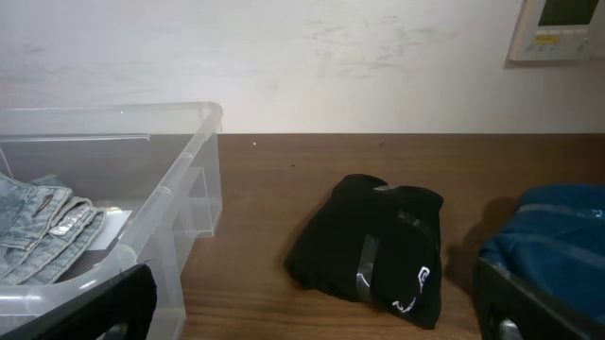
Q: The blue garment at column 546, row 246 would fall on which page of a book spread, right or left, if the image is printed mirrored?
A: left
Q: If the blue garment at column 546, row 246 were dragged vertically to the bottom of the photo, would the bottom-left quarter contain it?
A: no
